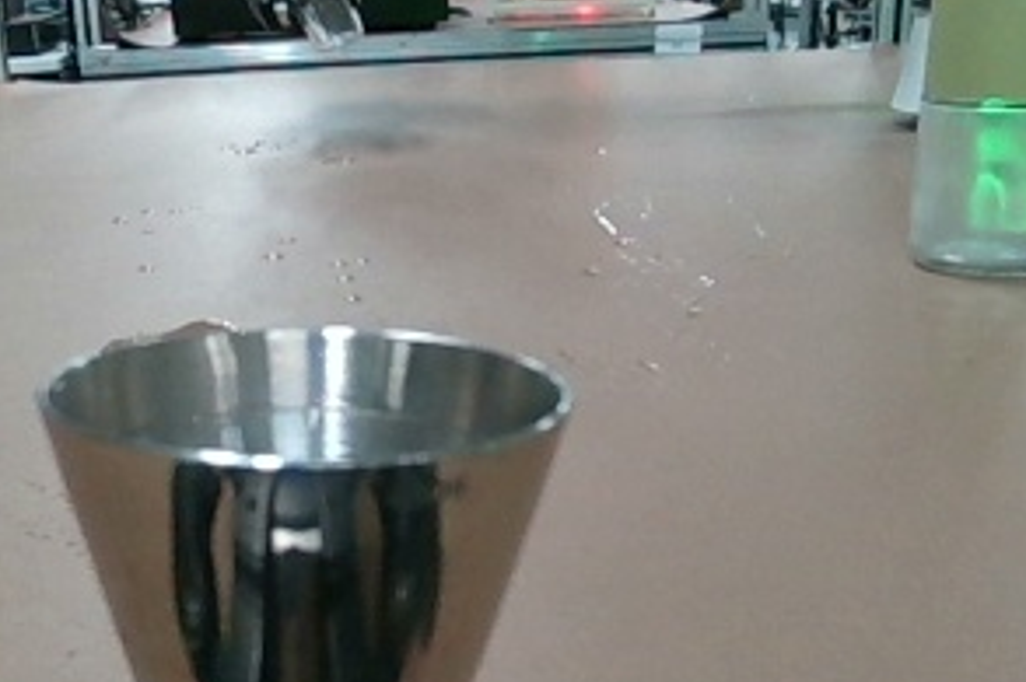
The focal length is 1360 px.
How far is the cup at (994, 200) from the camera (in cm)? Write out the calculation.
Actual span ≈ 8.3 cm
Opposite edges: (994, 103), (994, 274)
Apparent span = 274 - 103 = 171 px
Depth = focal length * actual span / apparent span = 1360 * 8.3 / 171 = 66.0 cm
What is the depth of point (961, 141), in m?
0.660
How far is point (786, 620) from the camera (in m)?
0.352
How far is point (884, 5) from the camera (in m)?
1.746
